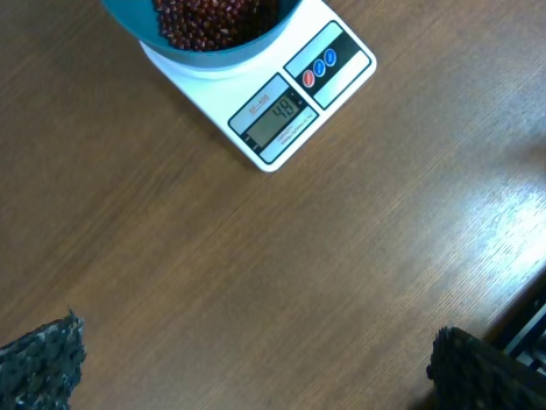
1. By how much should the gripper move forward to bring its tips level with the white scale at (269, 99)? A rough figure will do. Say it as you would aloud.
twenty-nine centimetres
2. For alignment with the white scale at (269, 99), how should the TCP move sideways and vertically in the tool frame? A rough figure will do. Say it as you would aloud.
one centimetre to the right and one centimetre up
